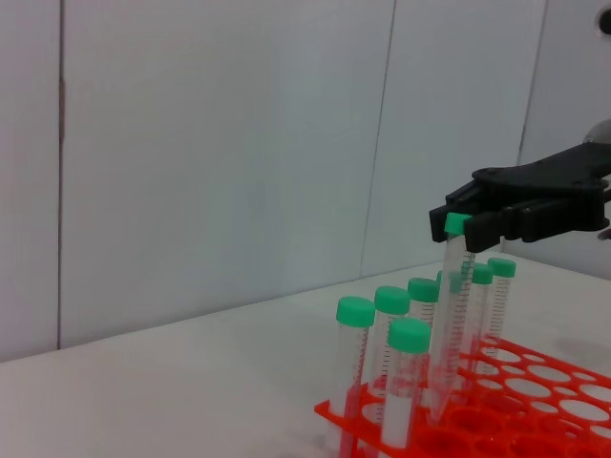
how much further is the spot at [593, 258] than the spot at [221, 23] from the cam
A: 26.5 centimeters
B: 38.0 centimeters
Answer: B
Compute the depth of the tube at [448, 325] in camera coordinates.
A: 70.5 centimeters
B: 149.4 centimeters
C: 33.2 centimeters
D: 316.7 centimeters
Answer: C
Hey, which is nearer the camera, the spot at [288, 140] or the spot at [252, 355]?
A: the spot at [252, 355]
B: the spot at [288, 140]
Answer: A
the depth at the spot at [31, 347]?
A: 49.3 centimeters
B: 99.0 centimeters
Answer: A
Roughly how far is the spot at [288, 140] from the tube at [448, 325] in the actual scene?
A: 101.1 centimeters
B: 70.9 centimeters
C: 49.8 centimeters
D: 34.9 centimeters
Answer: D
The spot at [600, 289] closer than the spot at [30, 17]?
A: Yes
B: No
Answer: B
